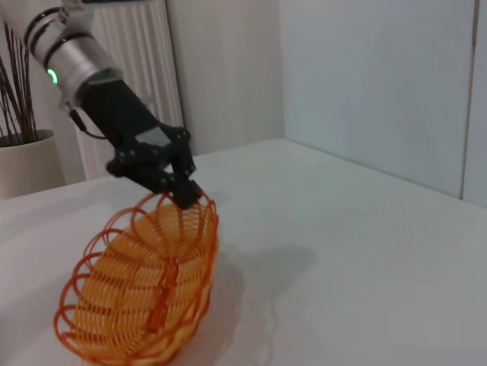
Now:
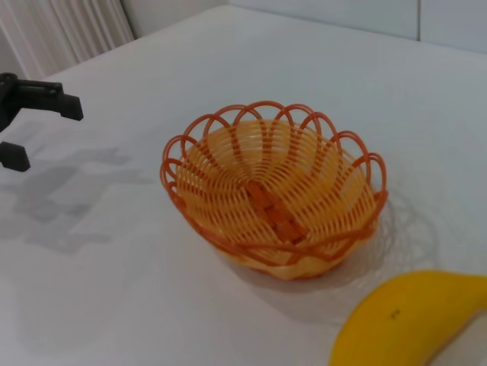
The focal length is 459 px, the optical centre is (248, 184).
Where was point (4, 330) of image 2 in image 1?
out of view
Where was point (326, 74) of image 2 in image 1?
[370, 213]
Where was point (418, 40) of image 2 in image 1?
[460, 198]
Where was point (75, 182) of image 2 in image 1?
hidden
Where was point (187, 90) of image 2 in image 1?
[241, 206]
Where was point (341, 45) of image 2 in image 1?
[386, 190]
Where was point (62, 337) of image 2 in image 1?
out of view
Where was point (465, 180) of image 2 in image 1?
out of view
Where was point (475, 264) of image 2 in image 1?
out of view
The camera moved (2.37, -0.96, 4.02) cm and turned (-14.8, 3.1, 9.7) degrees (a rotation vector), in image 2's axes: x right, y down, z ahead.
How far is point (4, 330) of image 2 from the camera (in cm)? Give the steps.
In image 1: out of view, so can't triangulate
Depth: about 33.5 cm
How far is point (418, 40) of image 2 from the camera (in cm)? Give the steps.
In image 1: (460, 198)
Lens distortion: small
Corrected for the turn = (460, 198) rotated by (14.8, -3.1, -9.7) degrees = (427, 44)
Disparity in x = 427 - 418 = 9 px, too small to triangulate
Depth: about 54.9 cm
